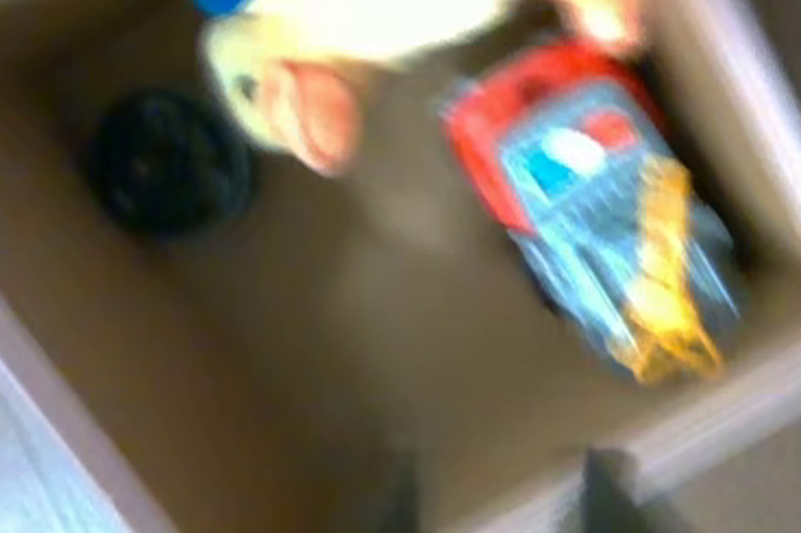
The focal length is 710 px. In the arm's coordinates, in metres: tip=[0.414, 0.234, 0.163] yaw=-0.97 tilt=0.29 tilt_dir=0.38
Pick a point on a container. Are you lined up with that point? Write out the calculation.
Container: pixel (229, 357)
Going straight down, the gripper lands at: (472, 253)
Error right in the image ≈ -0.090 m
Error up in the image ≈ -0.040 m
Image right, in the arm's axes = (cos(yaw), sin(yaw)) = (cos(-0.97), sin(-0.97)) = (0.565, -0.825)
Image up, in the arm's axes = (-sin(yaw), cos(yaw)) = (0.825, 0.565)
Move = error right × image right + error up × image up = -0.090 × (0.565, -0.825) + (-0.040) × (0.825, 0.565) = (-0.084, 0.052) m
Target = tip + move = (0.414, 0.234) + (-0.084, 0.052) = (0.330, 0.286) m
Length of the move = √((-0.084)² + 0.052²) = 0.099 m
Lined up (within 0.02 m)? 0.099 ≥ 0.02, so no
